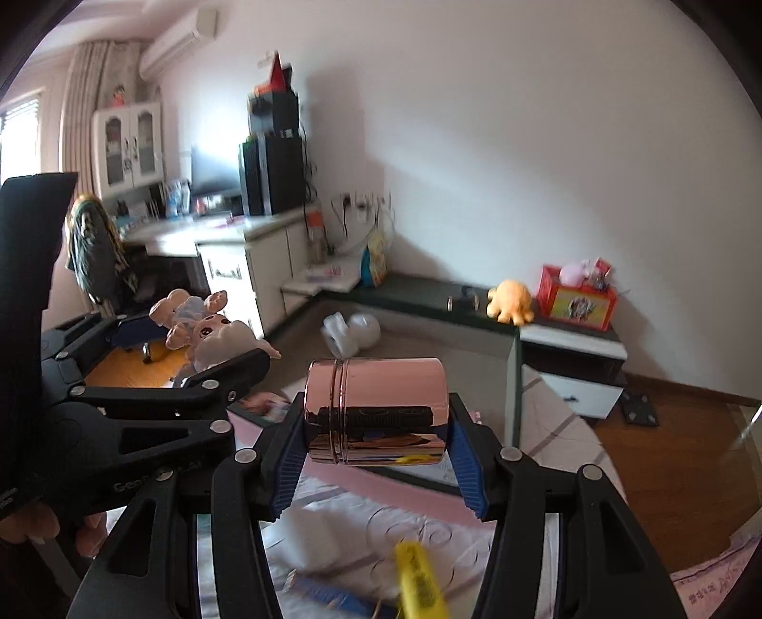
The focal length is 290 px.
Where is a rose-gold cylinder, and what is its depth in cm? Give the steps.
Pixel: (369, 411)
Endpoints: (304, 412), (448, 412)
Size in the image = 448 − 304 = 144 px
Physical size ≈ 5.0 cm
Distance from the camera = focal length × physical size ÷ size in the image = 290 × 5.0 ÷ 144 = 10.1 cm
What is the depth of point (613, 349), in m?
0.859
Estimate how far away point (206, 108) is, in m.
1.247
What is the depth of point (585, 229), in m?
0.982
